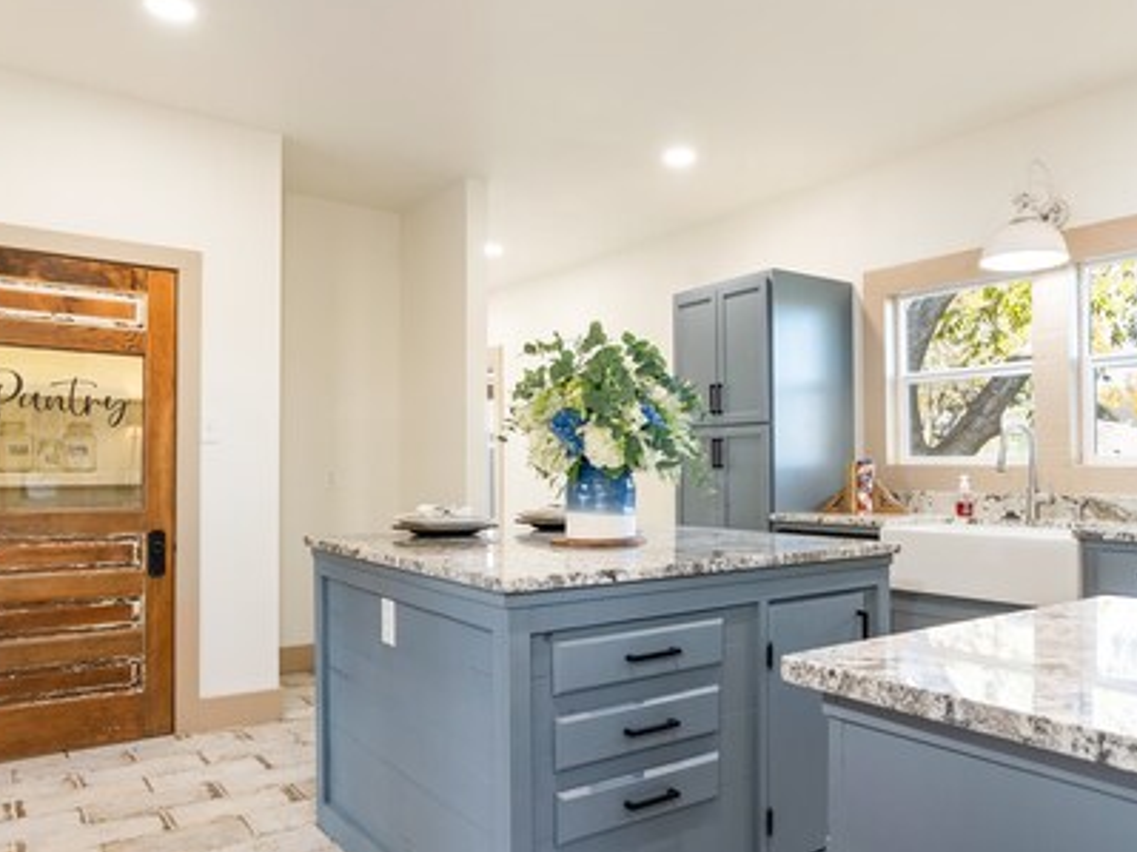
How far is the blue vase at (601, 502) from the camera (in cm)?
253.5
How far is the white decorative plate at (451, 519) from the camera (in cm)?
281.6
